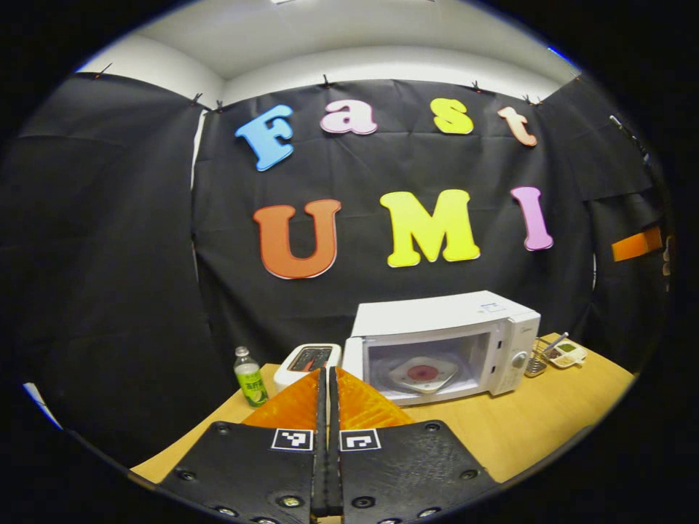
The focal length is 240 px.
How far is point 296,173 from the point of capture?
804mm

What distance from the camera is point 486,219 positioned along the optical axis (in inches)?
30.56

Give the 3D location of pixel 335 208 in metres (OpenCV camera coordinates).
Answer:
(-0.049, -0.215, 0.800)

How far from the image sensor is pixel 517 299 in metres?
0.748

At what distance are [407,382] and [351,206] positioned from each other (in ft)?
2.154

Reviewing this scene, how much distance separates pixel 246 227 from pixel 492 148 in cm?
108.6

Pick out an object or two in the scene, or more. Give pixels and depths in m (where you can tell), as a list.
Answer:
- toaster [308,359]: 0.485 m
- green-labelled bottle [250,378]: 0.428 m
- microwave oven [446,342]

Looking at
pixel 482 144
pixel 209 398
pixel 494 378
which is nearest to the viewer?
pixel 494 378

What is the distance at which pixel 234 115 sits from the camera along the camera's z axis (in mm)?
783

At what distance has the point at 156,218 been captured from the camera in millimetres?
573

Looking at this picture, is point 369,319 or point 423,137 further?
point 423,137

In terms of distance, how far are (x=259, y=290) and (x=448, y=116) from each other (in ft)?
3.739

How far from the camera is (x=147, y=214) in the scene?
54.0 cm

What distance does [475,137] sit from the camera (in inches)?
30.56

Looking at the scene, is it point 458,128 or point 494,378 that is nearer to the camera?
point 494,378

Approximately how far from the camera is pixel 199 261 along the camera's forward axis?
0.733 m

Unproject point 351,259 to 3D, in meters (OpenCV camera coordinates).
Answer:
(0.006, -0.010, 0.794)

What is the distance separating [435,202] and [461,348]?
0.572 metres
